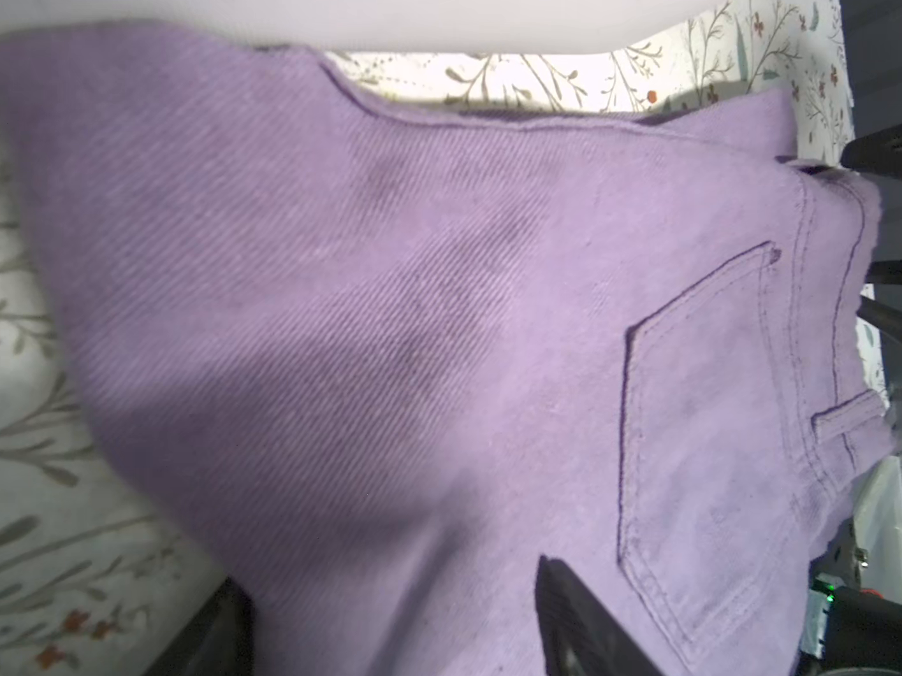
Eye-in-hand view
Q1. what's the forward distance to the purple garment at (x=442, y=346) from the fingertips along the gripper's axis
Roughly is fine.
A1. about 22 mm

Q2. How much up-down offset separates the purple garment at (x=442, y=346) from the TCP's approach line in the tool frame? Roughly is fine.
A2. up by 44 mm

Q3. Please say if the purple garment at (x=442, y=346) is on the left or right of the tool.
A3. right

